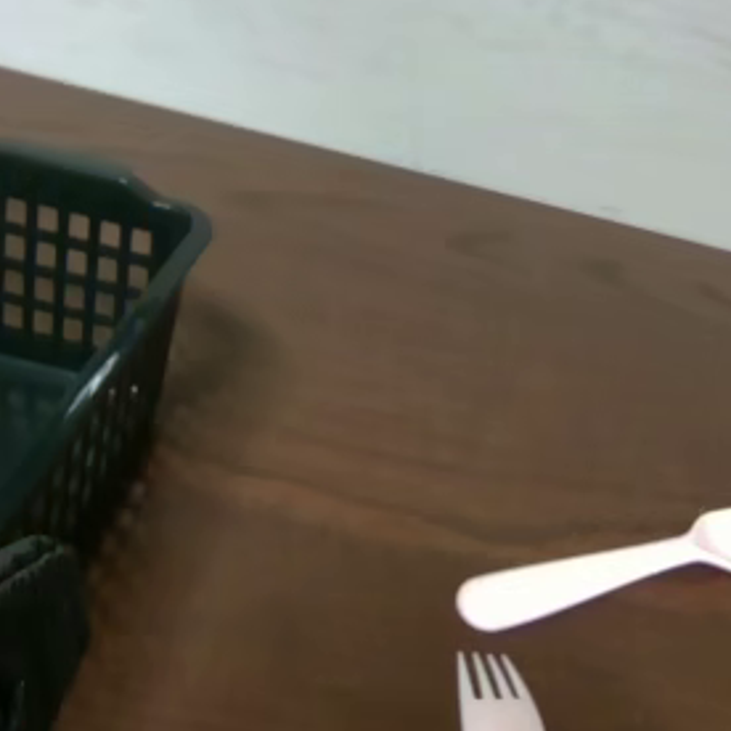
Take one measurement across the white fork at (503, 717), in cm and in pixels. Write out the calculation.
Physical span ≈ 2.4 cm
Edge pixels: (461, 721), (537, 714)
Span in the image = √((537 - 461)² + (721 - 714)²) = 76 px
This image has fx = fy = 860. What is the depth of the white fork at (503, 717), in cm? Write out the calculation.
Distance from the camera = focal length · physical span / span in the image = 860 · 2.4 / 76 = 27.2 cm
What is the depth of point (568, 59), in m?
0.556
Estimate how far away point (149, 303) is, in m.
0.274
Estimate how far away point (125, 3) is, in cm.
55.7
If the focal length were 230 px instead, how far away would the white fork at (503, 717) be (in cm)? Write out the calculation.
Distance from the camera = focal length · physical span / span in the image = 230 · 2.4 / 76 = 7.3 cm
